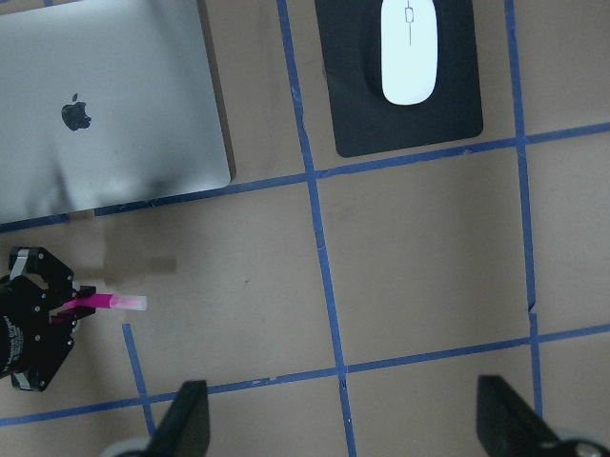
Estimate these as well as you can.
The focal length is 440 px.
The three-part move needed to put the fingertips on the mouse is 3.5 inches right, 9.0 inches up and 12.3 inches forward.
